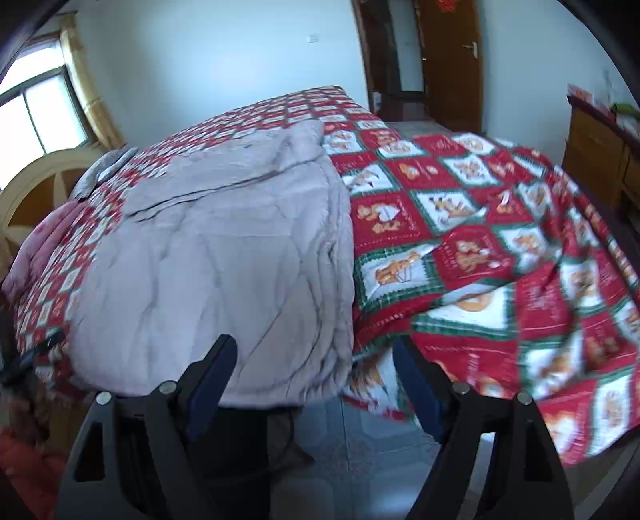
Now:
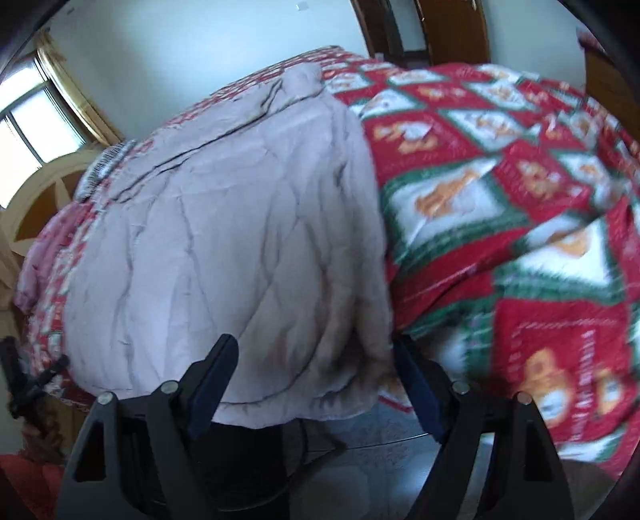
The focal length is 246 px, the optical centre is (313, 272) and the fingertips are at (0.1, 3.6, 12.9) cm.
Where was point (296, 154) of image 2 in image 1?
[300, 219]
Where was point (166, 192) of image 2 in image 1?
[187, 226]
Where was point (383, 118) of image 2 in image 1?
[366, 197]
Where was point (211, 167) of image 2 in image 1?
[230, 213]
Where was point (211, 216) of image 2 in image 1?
[233, 257]
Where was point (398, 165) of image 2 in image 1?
[370, 243]
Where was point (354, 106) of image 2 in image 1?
[347, 175]
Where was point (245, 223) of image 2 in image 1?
[262, 269]
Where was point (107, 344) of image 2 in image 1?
[128, 347]
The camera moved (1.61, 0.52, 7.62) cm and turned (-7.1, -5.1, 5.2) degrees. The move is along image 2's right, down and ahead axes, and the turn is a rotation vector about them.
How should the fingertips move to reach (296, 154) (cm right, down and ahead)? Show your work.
In image 1: (300, 219)
Lens distortion: too large to triangulate
Estimated depth: about 17.5 cm
Right of the camera: about -1.3 cm
Down from the camera: about -9.1 cm
From the fingertips = (right, down, depth) - fingertips = (-1.3, -9.1, 17.5) - (0.1, 3.6, 12.9) = (-1.4, -12.7, 4.6) cm
Between the fingers? no
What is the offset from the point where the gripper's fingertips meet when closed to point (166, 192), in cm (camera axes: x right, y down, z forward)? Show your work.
In image 1: (187, 226)
Lens distortion: too large to triangulate
Estimated depth: about 24.6 cm
Right of the camera: about -17.7 cm
Down from the camera: about -9.6 cm
From the fingertips = (right, down, depth) - fingertips = (-17.7, -9.6, 24.6) - (0.1, 3.6, 12.9) = (-17.8, -13.2, 11.7) cm
Between the fingers? no
